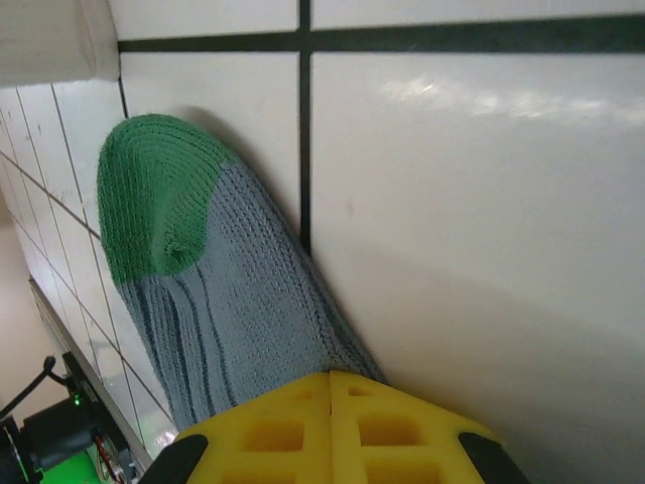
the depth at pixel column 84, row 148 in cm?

20.2

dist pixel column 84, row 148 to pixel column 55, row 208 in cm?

13.0

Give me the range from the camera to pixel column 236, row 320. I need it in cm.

11.9

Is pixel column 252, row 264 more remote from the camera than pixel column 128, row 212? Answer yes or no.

No

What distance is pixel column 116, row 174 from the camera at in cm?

12.9

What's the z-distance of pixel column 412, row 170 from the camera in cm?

6.7

